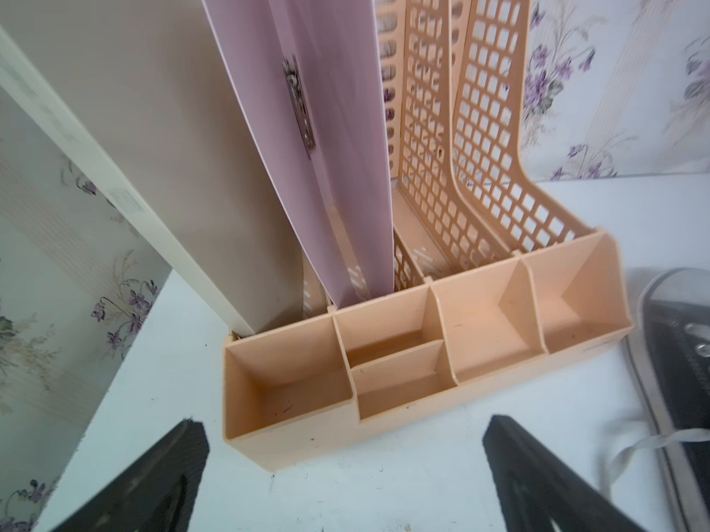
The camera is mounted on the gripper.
In photo terms, if a rope tied to the black sneaker located at (699, 350) is pulled leftwards, does the black sneaker located at (699, 350) move toward the centre or away from the centre?
=> toward the centre
Which way, left or right, should a helper shove the black sneaker located at (699, 350), as seen by the camera, so the gap between it and the gripper grows?
=> right
